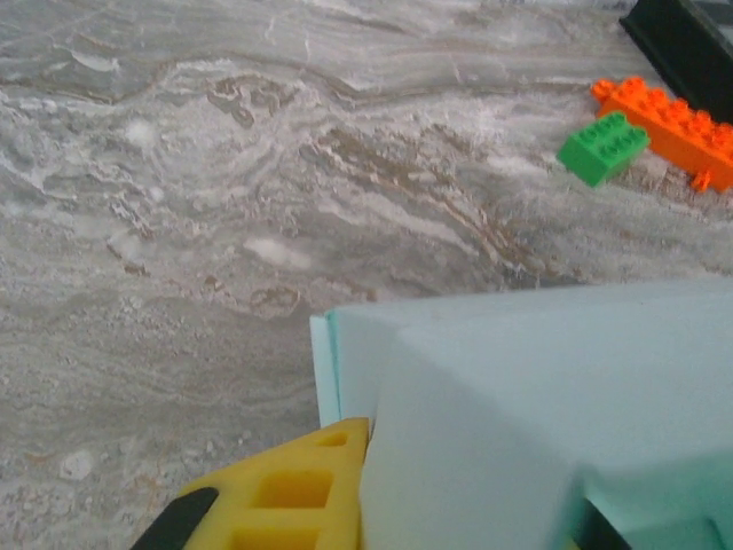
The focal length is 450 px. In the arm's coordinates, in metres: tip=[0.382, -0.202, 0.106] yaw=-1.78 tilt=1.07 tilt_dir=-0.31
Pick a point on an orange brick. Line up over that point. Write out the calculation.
Orange brick: at (695, 143)
Going straight down, the gripper lands at: (336, 507)
Gap right in the picture ≈ 0.218 m
Gap up in the picture ≈ 0.212 m
Picture right, in the arm's axes = (cos(yaw), sin(yaw)) = (cos(-1.78), sin(-1.78)) = (-0.208, -0.978)
Picture up, in the arm's axes = (-sin(yaw), cos(yaw)) = (0.978, -0.208)
Move = gap right * picture right + gap up * picture up = 0.218 * (-0.208, -0.978) + 0.212 * (0.978, -0.208) = (0.162, -0.257) m
New position = tip + move = (0.382, -0.202) + (0.162, -0.257) = (0.544, -0.459) m
Length of the move = sqrt(0.162^2 + (-0.257)^2) = 0.304 m
Lined up already (within 0.02 m)? 0.304 >= 0.02, so no
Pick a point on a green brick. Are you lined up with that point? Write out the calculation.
Green brick: at (604, 148)
Going straight down, the gripper lands at: (336, 507)
Gap right in the picture ≈ 0.145 m
Gap up in the picture ≈ 0.190 m
Picture right, in the arm's axes = (cos(yaw), sin(yaw)) = (cos(-1.78), sin(-1.78)) = (-0.208, -0.978)
Picture up, in the arm's axes = (-sin(yaw), cos(yaw)) = (0.978, -0.208)
Move = gap right * picture right + gap up * picture up = 0.145 * (-0.208, -0.978) + 0.190 * (0.978, -0.208) = (0.156, -0.181) m
New position = tip + move = (0.382, -0.202) + (0.156, -0.181) = (0.538, -0.383) m
Length of the move = sqrt(0.156^2 + (-0.181)^2) = 0.239 m
Lined up (within 0.02 m)? 0.239 >= 0.02, so no
